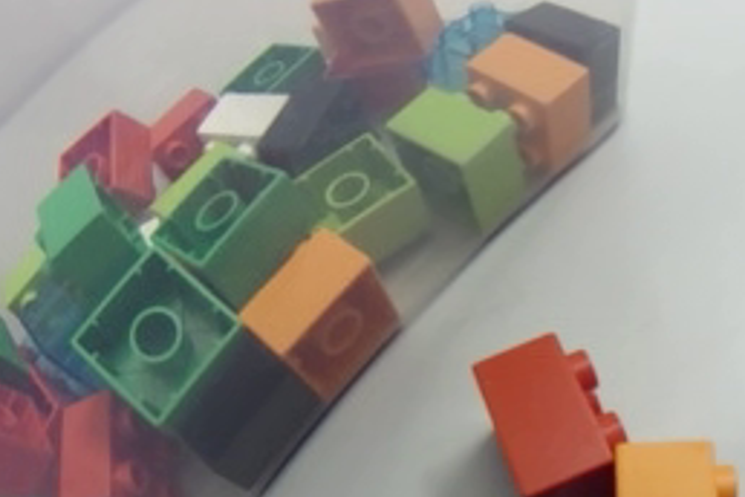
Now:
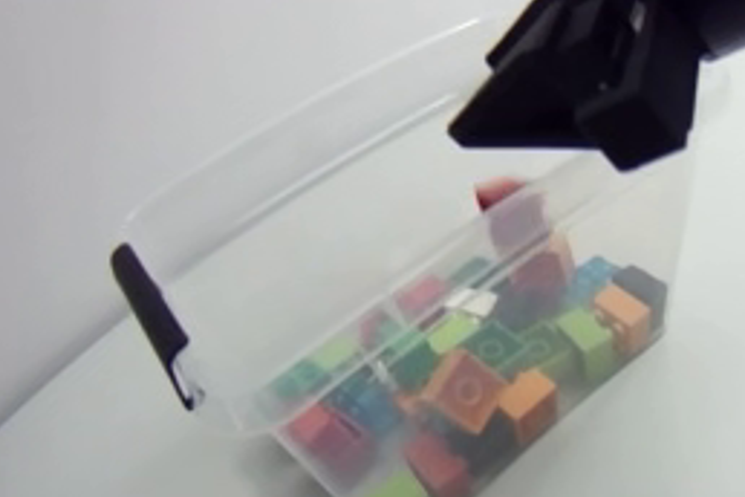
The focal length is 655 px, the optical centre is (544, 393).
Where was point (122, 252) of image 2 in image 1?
out of view
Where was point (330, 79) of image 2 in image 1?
out of view
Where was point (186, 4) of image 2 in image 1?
out of view
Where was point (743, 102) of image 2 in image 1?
out of view
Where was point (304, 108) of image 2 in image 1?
out of view
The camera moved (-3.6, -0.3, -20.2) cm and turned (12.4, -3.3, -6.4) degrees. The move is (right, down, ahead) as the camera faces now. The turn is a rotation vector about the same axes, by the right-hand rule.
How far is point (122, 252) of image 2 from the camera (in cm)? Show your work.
Same point in image 1: out of view, so can't triangulate
Depth ≈ 24.8 cm
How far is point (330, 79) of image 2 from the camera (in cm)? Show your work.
Same point in image 1: out of view, so can't triangulate
Depth ≈ 56.3 cm
